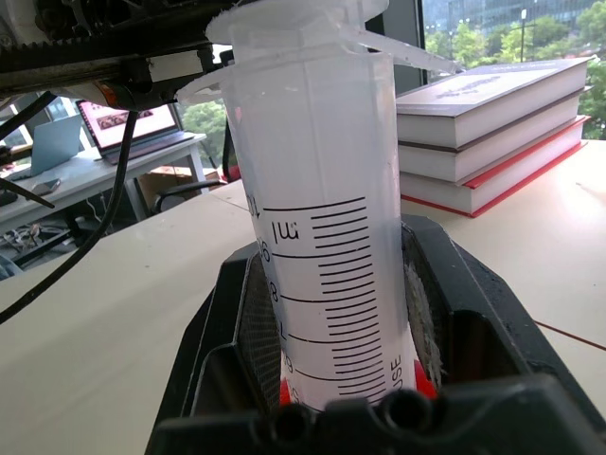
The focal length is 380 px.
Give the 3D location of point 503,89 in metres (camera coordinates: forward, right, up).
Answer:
(0.396, 0.219, 0.147)

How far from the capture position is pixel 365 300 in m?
0.080

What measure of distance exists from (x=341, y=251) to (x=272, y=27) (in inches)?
1.75

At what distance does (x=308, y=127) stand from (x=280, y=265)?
29 mm

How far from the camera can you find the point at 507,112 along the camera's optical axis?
0.398 m

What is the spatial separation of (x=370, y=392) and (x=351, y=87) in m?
0.069

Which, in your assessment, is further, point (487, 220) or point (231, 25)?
point (487, 220)

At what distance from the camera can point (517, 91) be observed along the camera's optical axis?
1.305 feet

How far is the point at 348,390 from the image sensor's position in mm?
88

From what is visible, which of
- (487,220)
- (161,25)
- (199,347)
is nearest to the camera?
(199,347)

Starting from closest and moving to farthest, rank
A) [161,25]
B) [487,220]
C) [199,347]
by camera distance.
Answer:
1. [199,347]
2. [161,25]
3. [487,220]

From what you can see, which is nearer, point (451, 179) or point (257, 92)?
point (257, 92)

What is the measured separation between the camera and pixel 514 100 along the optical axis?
0.400 metres

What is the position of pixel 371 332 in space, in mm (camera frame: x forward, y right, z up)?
(83, 16, -23)

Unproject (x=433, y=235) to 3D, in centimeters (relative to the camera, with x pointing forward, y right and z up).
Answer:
(7.8, 2.8, -0.2)

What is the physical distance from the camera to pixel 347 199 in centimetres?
7.3

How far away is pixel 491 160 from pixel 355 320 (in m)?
0.385

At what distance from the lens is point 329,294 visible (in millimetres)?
79

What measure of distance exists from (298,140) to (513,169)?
430 mm

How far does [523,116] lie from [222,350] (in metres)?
0.465

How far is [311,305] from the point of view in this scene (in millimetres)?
81

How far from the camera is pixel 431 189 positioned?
41.1 centimetres

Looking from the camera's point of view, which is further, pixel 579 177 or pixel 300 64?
pixel 579 177
